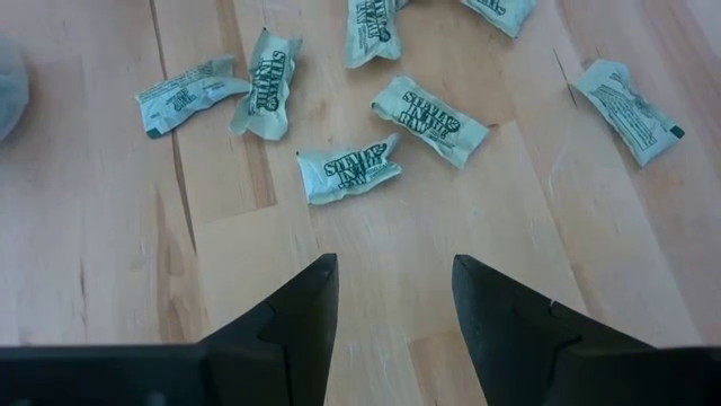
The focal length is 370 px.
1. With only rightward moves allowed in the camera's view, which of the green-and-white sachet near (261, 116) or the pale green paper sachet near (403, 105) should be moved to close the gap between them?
The green-and-white sachet.
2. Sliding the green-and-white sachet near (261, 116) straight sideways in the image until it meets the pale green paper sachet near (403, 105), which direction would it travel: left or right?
Right.
